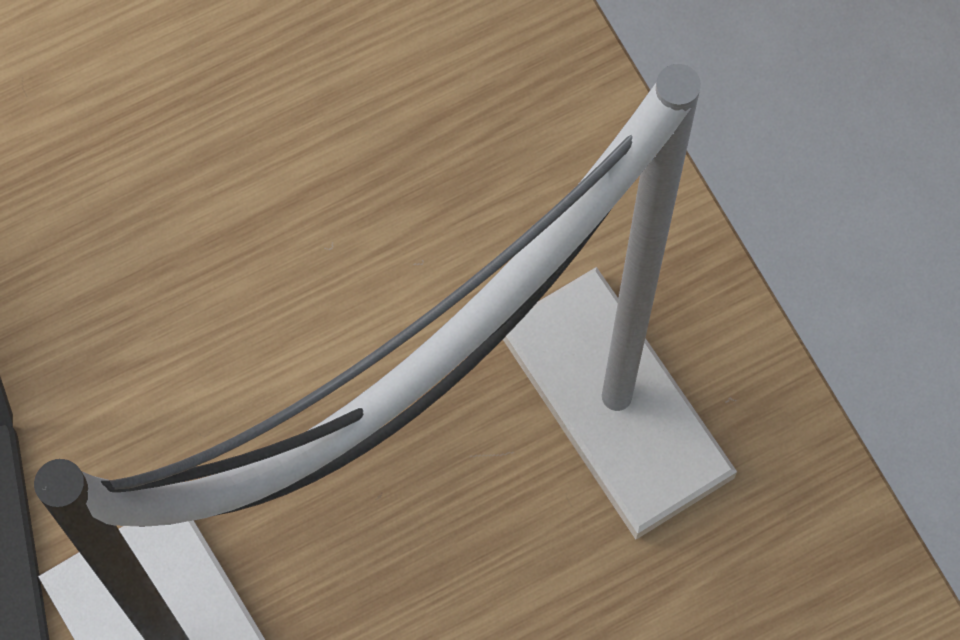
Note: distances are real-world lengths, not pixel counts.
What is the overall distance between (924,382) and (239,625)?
986 mm

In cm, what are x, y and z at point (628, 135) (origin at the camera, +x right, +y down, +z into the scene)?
(4.5, -5.6, 68.1)

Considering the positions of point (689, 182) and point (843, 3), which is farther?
point (843, 3)

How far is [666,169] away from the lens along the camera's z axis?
0.707 meters

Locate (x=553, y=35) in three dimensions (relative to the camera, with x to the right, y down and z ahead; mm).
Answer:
(34, -130, 1032)

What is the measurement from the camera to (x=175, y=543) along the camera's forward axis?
3.084ft

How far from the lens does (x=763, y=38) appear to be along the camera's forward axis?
1899mm

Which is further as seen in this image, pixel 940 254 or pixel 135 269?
pixel 940 254

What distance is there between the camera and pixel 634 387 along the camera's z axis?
94.1cm

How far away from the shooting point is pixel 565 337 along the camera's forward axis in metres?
0.969

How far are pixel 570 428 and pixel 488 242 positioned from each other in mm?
97

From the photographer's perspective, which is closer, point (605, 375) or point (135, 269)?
point (605, 375)

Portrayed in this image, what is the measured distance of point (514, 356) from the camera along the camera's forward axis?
97.9 cm

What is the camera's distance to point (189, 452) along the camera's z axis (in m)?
0.968

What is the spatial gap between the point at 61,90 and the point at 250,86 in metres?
0.086

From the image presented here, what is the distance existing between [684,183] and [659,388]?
103 mm

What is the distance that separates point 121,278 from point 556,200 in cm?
19.5

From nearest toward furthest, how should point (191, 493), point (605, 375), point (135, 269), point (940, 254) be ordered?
1. point (191, 493)
2. point (605, 375)
3. point (135, 269)
4. point (940, 254)

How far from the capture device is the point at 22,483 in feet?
3.128

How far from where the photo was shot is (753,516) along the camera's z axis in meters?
0.959

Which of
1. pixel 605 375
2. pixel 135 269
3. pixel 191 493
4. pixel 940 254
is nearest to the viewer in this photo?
pixel 191 493

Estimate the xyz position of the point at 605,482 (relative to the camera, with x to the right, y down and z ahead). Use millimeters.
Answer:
(53, 68, 950)
